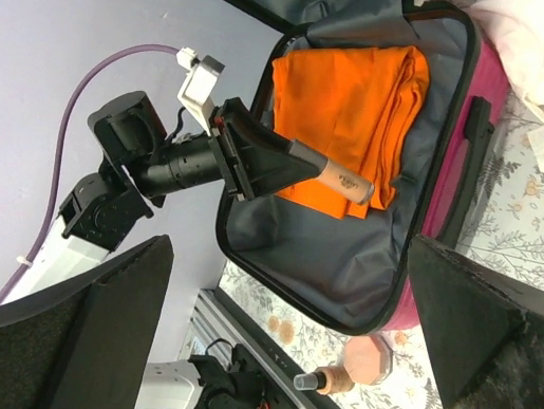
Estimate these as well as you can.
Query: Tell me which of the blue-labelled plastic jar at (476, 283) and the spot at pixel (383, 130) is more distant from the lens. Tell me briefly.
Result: I can't spot any blue-labelled plastic jar.
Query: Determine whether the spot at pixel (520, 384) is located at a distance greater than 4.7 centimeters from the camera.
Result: Yes.
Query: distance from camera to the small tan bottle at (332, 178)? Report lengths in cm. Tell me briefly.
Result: It's 47.9 centimeters away.
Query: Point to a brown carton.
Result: I can't find the brown carton in this picture.
